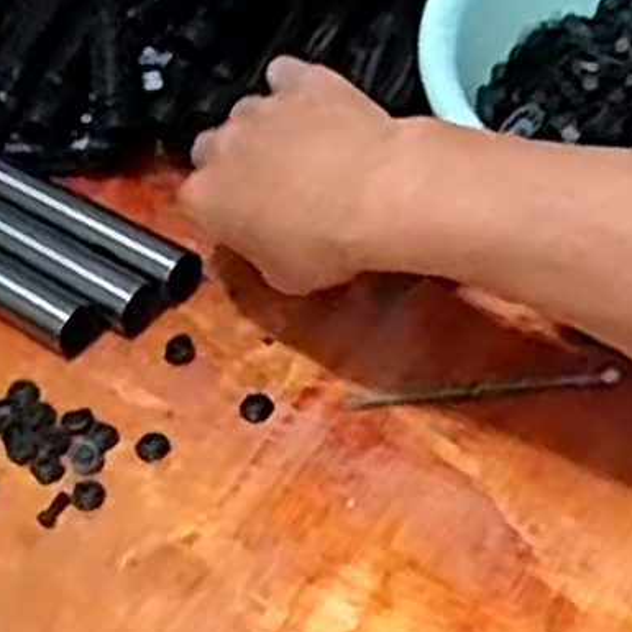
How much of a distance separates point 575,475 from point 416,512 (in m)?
0.068

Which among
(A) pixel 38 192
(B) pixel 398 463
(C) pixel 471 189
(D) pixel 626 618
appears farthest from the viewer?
(A) pixel 38 192

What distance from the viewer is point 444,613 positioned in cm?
48.7

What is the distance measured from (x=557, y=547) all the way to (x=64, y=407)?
22.2 centimetres

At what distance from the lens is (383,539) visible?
1.676 feet

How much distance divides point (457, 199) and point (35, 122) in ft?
0.937

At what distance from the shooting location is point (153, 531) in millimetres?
515

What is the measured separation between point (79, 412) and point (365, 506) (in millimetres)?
136

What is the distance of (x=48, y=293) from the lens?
586mm

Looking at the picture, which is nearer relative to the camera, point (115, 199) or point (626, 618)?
point (626, 618)

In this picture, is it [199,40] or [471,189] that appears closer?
[471,189]

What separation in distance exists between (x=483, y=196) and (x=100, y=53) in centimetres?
29.9

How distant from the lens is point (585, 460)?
53.6 centimetres

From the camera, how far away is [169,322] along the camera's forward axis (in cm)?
59.5

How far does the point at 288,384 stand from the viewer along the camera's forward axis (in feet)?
1.859

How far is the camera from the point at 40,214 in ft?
2.052

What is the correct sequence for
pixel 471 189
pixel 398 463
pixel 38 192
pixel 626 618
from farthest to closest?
pixel 38 192
pixel 398 463
pixel 626 618
pixel 471 189

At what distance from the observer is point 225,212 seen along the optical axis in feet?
1.686

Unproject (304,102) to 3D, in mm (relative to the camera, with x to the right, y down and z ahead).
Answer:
(-5, -85, 520)

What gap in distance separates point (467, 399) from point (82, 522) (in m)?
0.175

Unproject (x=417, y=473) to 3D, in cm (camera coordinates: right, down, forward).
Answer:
(4.3, 6.7, 53.4)

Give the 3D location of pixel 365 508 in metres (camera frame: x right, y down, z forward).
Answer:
(0.020, 0.080, 0.523)

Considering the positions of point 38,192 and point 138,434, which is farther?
point 38,192
